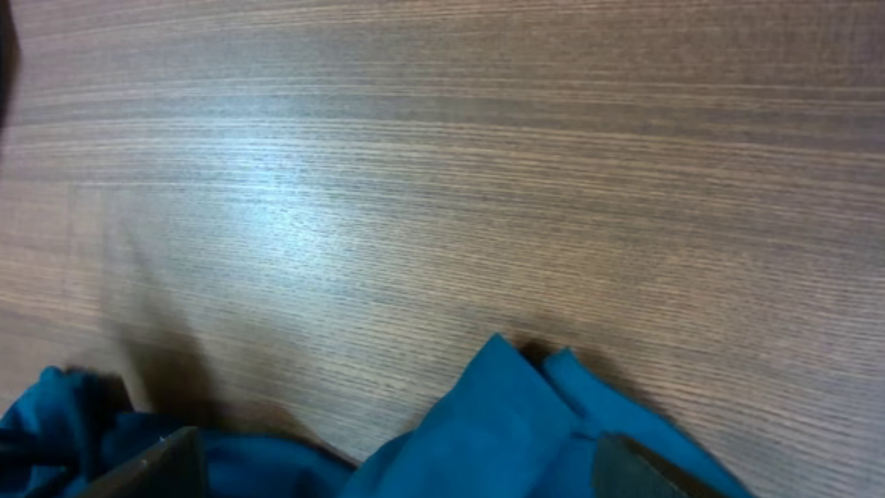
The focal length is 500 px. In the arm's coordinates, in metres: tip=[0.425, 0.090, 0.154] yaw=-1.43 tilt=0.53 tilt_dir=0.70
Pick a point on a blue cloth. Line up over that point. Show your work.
Blue cloth: at (477, 482)
Spot straight below the gripper: (502, 353)
Error right in the picture ≈ -0.010 m
Error up in the picture ≈ -0.057 m
Picture right, in the arm's axes = (cos(yaw), sin(yaw)) = (cos(-1.43), sin(-1.43)) = (0.140, -0.990)
Picture up, in the arm's axes = (-sin(yaw), cos(yaw)) = (0.990, 0.140)
Move = error right · picture right + error up · picture up = -0.010 · (0.140, -0.990) + (-0.057) · (0.990, 0.140) = (-0.058, 0.002) m
Target = tip + move = (0.425, 0.090) + (-0.058, 0.002) = (0.367, 0.092) m
Length of the move = √((-0.058)² + 0.002²) = 0.058 m
Lined up to begin with (within 0.02 m)? 0.058 ≥ 0.02, so no
